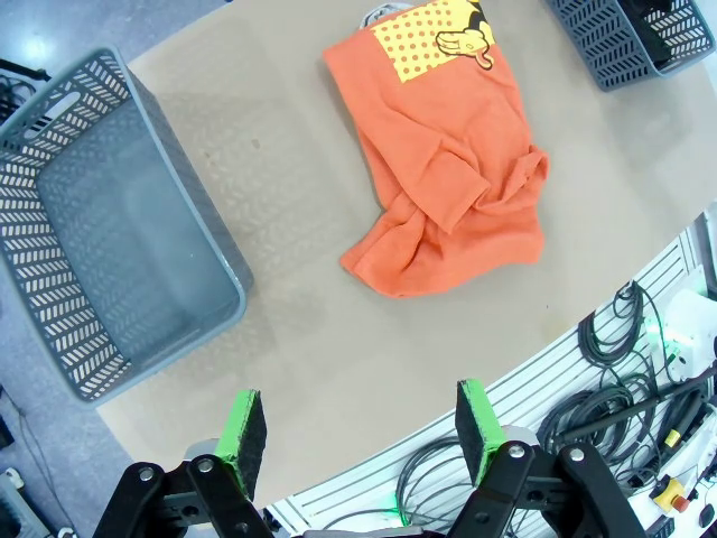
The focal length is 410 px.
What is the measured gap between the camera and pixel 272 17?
0.423 meters

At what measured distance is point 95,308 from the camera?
1.415 feet

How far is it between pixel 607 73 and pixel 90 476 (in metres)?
2.088

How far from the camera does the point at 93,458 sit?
4.279ft

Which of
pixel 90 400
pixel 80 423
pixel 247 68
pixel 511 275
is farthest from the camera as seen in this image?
pixel 80 423

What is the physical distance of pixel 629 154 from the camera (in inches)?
19.50

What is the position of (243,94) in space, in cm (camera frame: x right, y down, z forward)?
(-13.3, -20.5, 43.1)

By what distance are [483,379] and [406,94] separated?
1.190 ft

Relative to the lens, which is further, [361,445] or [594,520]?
[361,445]

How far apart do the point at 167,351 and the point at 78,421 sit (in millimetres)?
1401

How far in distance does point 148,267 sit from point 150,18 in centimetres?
129.3

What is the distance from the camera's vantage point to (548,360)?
26.38 inches

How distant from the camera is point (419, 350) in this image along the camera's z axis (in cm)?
48.8

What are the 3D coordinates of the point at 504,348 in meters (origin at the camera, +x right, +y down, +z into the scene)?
(0.193, 0.101, 0.502)

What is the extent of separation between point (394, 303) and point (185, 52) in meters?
0.403

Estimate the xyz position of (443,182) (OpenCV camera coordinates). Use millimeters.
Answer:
(87, -91, 402)

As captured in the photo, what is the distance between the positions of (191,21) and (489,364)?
1448 millimetres

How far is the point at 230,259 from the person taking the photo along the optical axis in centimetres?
35.6

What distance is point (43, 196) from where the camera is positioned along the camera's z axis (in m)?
0.406

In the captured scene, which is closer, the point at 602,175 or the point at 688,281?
the point at 602,175

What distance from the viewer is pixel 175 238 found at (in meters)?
0.436

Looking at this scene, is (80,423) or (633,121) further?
(80,423)

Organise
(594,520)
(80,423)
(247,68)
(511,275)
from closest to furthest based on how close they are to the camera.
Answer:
1. (594,520)
2. (247,68)
3. (511,275)
4. (80,423)
